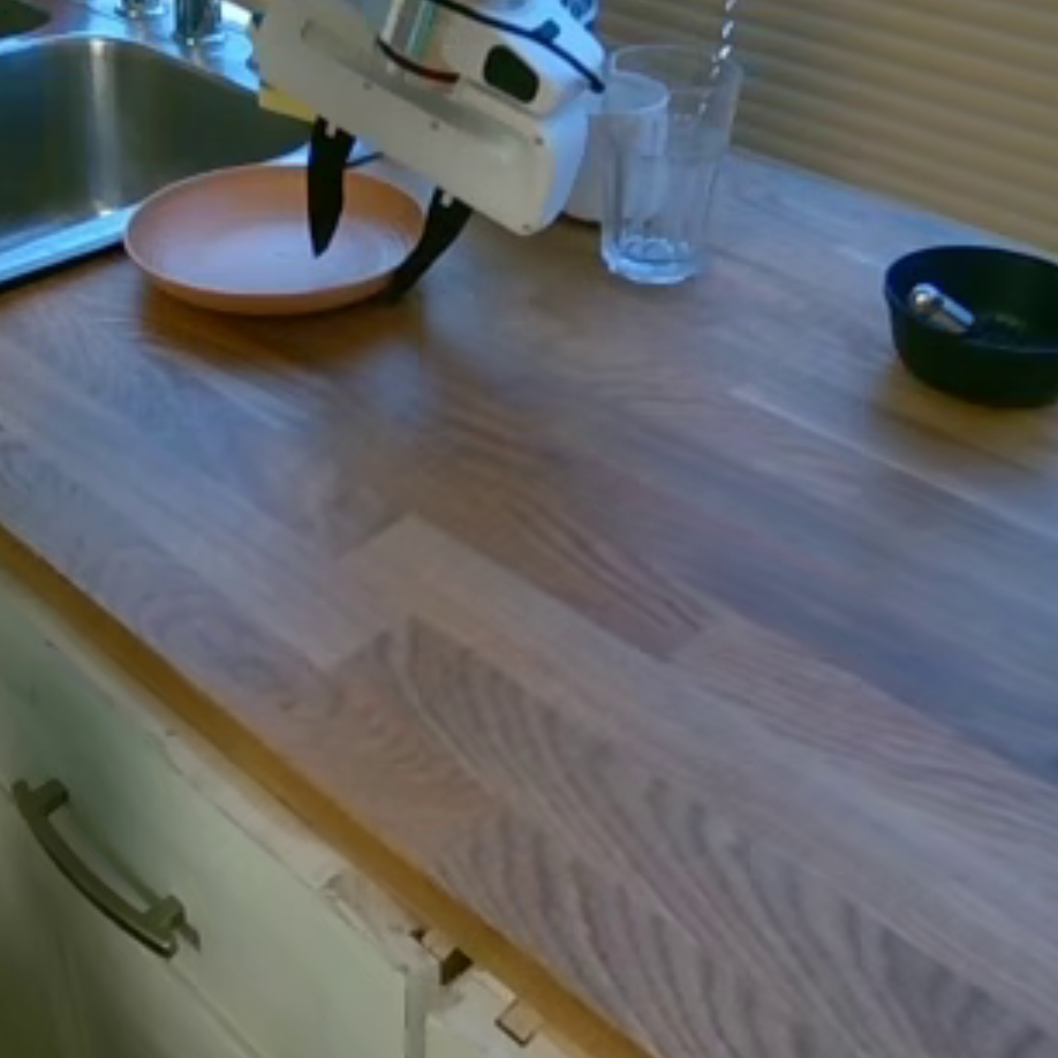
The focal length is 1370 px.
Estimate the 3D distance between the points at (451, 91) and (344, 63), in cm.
6.8
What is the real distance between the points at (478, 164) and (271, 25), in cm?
14.4
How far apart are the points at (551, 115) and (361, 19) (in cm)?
12.3
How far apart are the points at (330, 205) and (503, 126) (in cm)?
13.9
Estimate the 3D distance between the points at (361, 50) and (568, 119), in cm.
12.3
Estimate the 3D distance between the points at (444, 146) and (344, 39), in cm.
8.1
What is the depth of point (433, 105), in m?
0.74
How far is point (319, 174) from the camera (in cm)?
80.7
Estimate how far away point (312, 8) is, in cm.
74.4
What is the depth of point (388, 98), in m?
0.75
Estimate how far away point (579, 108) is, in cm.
71.7
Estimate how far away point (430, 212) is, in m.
0.78
